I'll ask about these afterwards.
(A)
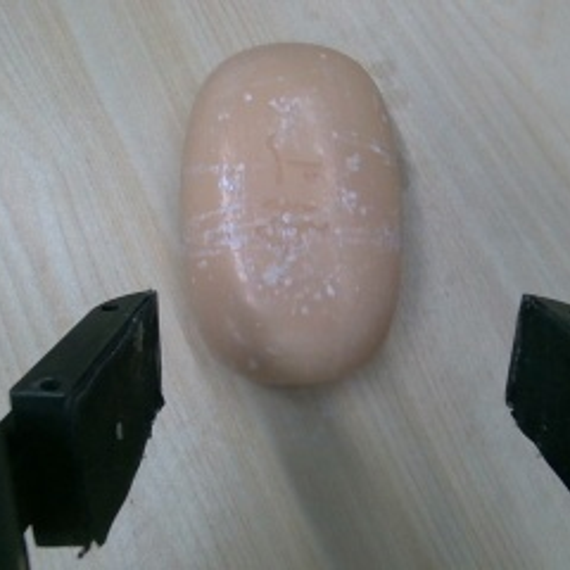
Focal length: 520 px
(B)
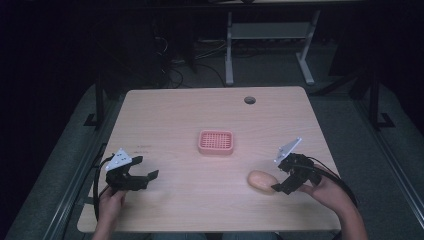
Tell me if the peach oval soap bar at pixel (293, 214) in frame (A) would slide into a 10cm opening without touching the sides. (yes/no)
Yes

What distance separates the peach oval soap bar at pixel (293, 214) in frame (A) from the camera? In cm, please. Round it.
About 13cm

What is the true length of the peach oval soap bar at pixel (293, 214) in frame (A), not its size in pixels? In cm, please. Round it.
About 9cm

